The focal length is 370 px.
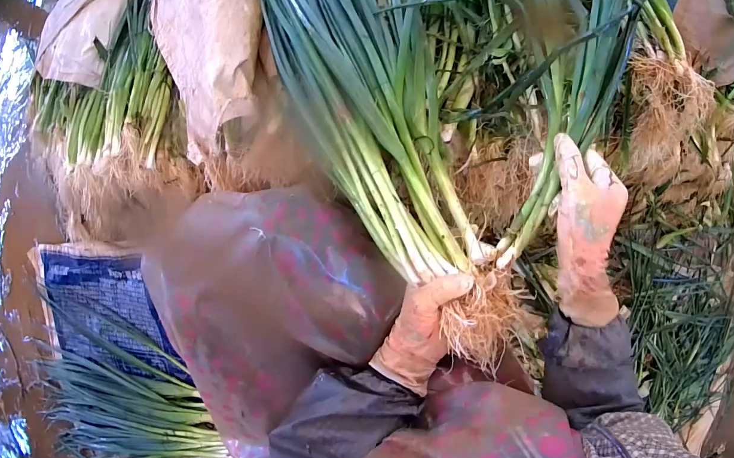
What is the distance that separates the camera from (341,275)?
360mm

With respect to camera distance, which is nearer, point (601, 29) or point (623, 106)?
point (601, 29)

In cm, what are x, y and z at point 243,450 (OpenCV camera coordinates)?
(-15.6, 27.2, 37.4)

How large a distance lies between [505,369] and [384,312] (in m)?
0.20

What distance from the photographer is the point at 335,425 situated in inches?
12.89

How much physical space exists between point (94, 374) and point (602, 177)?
3.700ft

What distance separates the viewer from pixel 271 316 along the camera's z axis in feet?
1.09

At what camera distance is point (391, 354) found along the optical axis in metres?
0.35

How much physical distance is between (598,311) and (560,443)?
0.13 meters

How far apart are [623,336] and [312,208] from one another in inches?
13.21

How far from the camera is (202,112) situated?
18.53 inches

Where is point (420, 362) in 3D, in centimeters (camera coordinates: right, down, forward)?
(5.0, 13.3, 34.7)

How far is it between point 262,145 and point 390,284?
0.28 m

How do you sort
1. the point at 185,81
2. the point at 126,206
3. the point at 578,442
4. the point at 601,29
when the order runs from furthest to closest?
the point at 126,206 → the point at 185,81 → the point at 601,29 → the point at 578,442

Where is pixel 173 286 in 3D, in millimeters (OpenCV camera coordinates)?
(-175, 54, 297)

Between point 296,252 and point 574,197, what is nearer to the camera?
point 574,197

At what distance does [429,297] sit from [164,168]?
0.49m

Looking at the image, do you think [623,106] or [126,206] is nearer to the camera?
[623,106]

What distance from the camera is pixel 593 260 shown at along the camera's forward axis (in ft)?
0.88

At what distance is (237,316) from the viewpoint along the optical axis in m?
0.32

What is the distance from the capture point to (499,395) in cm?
30.1

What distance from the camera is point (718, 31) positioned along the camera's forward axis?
34.5 centimetres

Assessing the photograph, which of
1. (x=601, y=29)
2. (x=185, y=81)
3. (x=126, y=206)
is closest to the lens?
(x=601, y=29)
